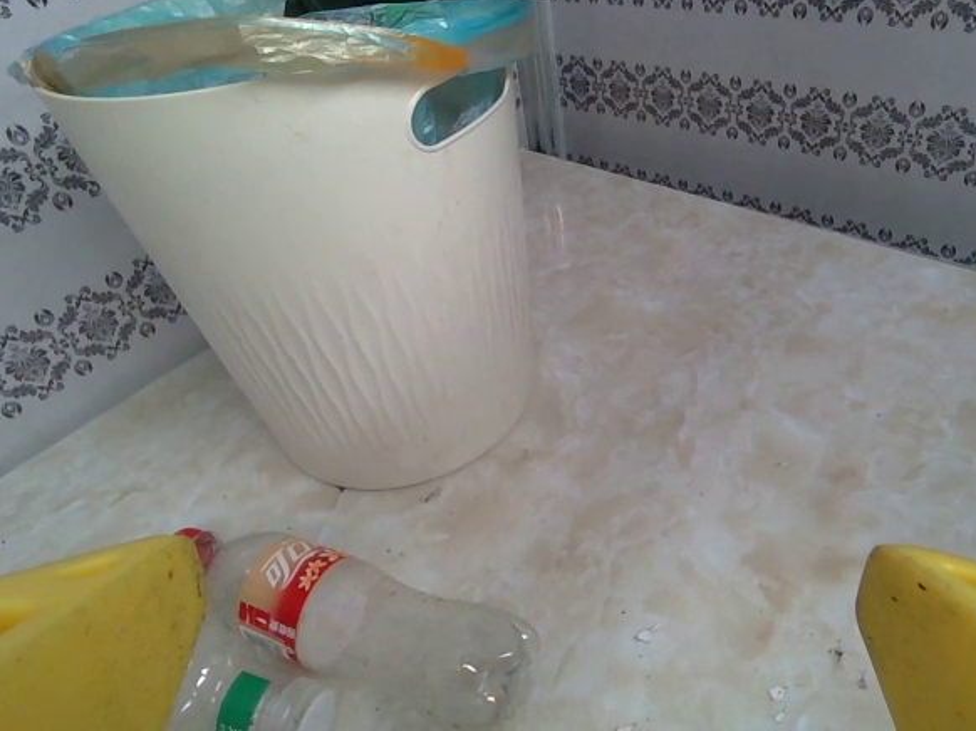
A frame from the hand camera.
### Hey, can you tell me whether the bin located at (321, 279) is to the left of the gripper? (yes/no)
yes

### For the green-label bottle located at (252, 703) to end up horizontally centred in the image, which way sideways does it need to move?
right

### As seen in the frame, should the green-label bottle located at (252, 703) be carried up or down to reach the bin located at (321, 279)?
up

